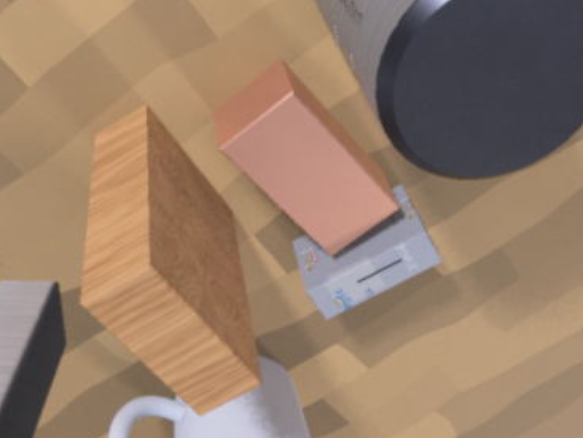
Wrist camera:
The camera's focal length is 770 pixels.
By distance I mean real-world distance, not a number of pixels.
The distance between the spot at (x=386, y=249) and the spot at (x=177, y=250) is 11.5 centimeters.
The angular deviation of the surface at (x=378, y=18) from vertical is 0°.
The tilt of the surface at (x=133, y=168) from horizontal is 90°.
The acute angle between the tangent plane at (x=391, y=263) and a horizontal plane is 0°.
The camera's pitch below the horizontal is 52°.
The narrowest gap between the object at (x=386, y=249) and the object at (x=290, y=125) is 0.6 centimeters.
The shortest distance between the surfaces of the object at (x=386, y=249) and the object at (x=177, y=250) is 3.7 centimeters.
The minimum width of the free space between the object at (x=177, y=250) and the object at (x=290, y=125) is 2.1 centimeters.
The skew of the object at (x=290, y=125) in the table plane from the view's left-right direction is 52°.
